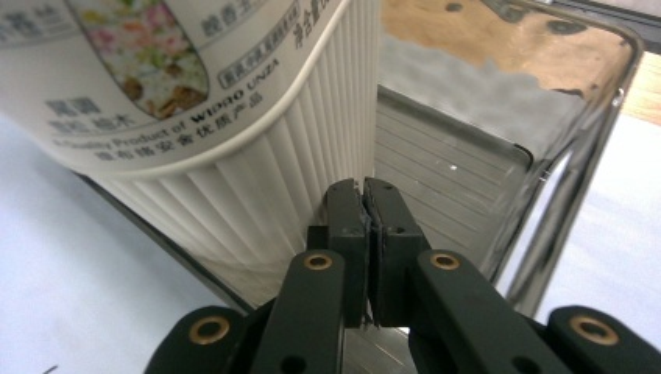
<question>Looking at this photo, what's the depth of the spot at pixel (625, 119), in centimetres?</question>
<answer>19.3</answer>
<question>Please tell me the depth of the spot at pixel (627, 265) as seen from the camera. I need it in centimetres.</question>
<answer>15.4</answer>
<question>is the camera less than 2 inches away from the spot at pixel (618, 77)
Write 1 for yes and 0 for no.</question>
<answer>0</answer>
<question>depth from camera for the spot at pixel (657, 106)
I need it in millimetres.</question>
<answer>216</answer>
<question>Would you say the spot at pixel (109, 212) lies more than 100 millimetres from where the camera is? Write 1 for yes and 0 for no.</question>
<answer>1</answer>
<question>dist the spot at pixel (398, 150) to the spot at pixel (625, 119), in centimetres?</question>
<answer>13.3</answer>
